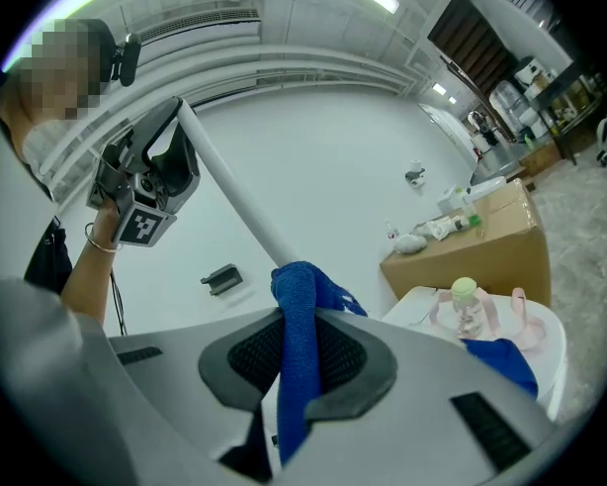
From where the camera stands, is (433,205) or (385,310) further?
(433,205)

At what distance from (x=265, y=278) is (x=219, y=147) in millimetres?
1006

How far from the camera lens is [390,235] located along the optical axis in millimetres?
850

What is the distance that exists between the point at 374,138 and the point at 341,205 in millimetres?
1004

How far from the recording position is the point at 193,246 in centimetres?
73.0

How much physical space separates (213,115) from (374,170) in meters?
1.551

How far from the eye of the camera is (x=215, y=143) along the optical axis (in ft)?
3.015

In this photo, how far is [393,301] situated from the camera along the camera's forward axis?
2.854 ft

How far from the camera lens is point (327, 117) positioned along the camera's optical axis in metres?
1.211

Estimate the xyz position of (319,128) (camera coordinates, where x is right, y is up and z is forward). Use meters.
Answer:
(0.149, 1.036, 1.138)

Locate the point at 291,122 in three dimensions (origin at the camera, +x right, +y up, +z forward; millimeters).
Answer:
(-110, 1071, 1098)

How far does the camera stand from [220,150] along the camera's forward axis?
0.909 metres

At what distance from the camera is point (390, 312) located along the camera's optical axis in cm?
62.5

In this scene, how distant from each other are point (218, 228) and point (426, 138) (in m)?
2.972

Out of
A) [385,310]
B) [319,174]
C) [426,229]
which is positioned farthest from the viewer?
[319,174]

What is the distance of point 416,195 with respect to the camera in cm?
116.3

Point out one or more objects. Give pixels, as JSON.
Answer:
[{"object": "toilet brush", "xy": [238, 199]}, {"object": "small bottle", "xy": [465, 304]}]
